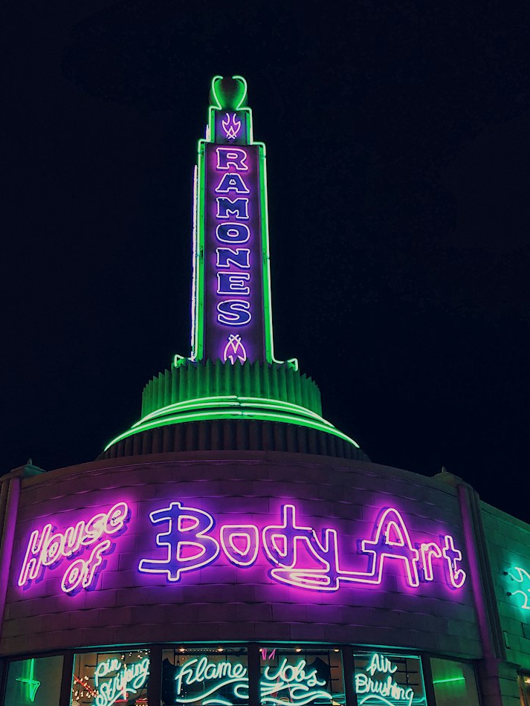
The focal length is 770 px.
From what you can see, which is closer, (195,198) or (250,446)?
(250,446)

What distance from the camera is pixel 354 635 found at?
15924 mm

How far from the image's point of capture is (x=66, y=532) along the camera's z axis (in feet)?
55.7

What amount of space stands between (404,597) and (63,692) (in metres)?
7.32

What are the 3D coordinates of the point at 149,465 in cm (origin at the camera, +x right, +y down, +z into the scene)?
(-255, 246, 1685)

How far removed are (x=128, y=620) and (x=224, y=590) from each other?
200cm

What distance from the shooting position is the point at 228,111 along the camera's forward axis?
28.0m

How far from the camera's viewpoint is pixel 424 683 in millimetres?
16824

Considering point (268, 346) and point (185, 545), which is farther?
point (268, 346)

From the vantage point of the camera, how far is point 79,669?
1585 centimetres

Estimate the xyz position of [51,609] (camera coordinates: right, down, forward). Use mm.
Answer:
(-4505, 5382, 16285)

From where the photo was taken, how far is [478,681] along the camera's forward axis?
18467 millimetres

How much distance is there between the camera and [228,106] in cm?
2824

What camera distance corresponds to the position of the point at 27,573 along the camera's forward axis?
1718cm

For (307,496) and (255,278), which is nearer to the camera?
(307,496)

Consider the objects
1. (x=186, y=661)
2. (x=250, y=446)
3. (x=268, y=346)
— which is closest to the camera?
(x=186, y=661)

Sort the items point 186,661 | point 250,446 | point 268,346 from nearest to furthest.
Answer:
point 186,661
point 250,446
point 268,346

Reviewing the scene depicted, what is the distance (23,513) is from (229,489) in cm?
527

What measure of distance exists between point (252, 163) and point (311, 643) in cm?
1613

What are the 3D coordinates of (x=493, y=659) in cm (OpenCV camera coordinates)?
(522, 701, 1839)

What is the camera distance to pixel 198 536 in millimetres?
15986

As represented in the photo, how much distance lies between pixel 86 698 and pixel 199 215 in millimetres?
14664

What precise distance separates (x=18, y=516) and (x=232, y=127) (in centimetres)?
1592
